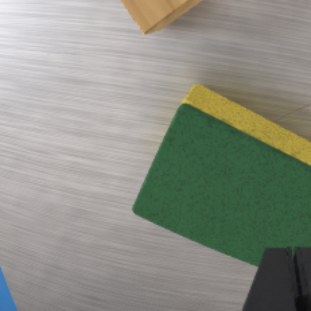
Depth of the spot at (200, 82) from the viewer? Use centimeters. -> 15.9 centimeters
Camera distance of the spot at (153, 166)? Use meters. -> 0.138 meters
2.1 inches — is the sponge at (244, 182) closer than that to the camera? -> no
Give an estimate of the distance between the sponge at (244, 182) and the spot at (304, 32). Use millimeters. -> 75 millimeters
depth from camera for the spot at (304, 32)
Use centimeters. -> 13.6 centimeters
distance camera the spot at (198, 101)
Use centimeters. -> 13.5 centimeters
